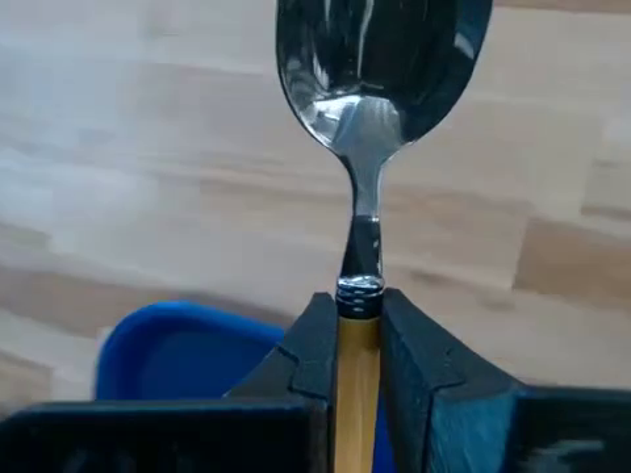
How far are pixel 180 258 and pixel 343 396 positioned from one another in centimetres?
20.0

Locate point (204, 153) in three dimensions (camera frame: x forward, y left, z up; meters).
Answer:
(0.258, 0.067, 0.051)

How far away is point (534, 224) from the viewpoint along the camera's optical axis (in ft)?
0.700

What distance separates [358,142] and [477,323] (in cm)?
16.2

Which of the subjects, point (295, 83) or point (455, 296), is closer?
point (295, 83)

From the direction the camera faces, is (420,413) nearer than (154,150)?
Yes

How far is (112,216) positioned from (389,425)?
0.839 ft

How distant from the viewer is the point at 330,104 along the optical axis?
0.334 ft

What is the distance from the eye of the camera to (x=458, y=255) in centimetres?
22.5

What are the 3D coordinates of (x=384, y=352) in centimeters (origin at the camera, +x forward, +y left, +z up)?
(7.9, -1.3, -2.1)

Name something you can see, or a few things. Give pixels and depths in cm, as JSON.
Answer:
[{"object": "spoon", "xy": [373, 79], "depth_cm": 9.8}]

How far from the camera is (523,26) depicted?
0.667ft

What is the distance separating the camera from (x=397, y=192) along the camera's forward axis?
0.230 meters

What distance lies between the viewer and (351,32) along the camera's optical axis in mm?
97

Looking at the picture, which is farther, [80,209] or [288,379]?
[80,209]

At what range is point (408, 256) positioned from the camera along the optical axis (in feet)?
0.763

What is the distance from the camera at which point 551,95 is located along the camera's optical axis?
204mm

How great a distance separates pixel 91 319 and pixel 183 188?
0.400 ft
